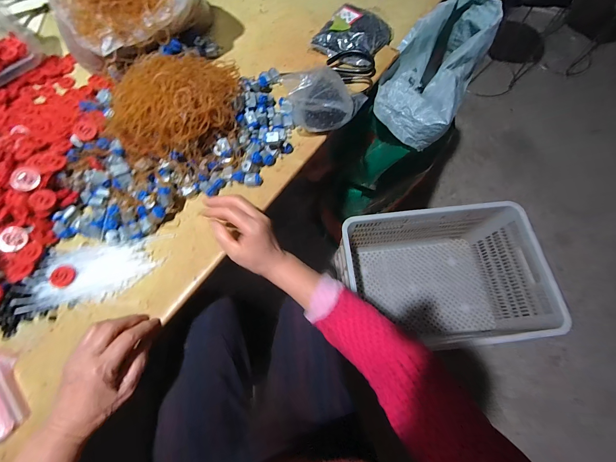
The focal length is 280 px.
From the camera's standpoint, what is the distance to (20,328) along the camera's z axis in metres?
0.40

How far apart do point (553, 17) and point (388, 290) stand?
162.7 centimetres

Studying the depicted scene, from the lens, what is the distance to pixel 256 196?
46.8 cm

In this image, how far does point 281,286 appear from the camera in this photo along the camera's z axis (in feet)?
1.32

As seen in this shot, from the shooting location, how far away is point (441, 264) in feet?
3.72

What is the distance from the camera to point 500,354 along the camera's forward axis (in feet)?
3.44

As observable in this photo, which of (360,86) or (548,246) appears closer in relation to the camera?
(360,86)

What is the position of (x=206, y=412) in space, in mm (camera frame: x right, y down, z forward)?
(-152, 274, 420)

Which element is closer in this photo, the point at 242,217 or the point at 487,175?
the point at 242,217

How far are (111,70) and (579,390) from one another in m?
1.63

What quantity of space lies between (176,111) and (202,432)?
1.538 feet

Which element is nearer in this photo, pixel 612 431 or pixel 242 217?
pixel 242 217

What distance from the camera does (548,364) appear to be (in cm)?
100.4

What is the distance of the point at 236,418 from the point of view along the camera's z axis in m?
0.43

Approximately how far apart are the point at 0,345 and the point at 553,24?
2343 millimetres

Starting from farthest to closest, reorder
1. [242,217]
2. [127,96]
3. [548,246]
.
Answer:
[548,246], [127,96], [242,217]

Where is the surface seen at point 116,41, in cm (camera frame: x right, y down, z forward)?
(-34.0, -33.8, 49.7)

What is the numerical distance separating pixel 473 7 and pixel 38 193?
0.98 meters

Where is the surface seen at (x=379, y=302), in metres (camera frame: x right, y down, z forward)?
(0.279, 0.280, 1.086)

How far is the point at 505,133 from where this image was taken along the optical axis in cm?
139.7

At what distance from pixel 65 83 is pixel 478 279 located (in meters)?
1.38

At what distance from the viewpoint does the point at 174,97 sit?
40.3 cm

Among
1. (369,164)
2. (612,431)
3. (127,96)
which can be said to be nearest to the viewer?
(127,96)
